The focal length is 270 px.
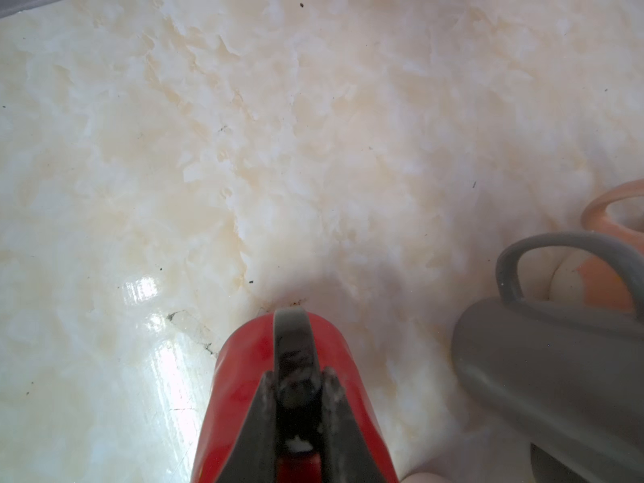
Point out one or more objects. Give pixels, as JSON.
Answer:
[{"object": "red mug", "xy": [240, 376]}]

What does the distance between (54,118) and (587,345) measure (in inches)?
13.87

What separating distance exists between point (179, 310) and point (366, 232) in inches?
5.88

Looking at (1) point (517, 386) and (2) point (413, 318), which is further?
(2) point (413, 318)

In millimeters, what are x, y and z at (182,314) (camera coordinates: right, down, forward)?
(-101, 49, 188)

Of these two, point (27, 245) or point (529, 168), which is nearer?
point (27, 245)

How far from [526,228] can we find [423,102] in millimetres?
127

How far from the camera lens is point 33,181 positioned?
0.593ft

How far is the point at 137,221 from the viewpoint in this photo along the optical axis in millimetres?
189

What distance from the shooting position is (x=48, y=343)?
17.3 centimetres

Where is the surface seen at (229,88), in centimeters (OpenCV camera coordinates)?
(-7.6, -11.7, 20.9)

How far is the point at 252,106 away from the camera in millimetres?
210

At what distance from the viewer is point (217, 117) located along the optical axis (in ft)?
0.674

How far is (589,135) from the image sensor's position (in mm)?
251

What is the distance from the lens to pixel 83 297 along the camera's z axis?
0.588 feet

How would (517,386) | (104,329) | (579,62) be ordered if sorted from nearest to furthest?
(517,386), (104,329), (579,62)

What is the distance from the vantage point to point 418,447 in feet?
0.669

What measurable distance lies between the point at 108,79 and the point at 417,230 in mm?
270
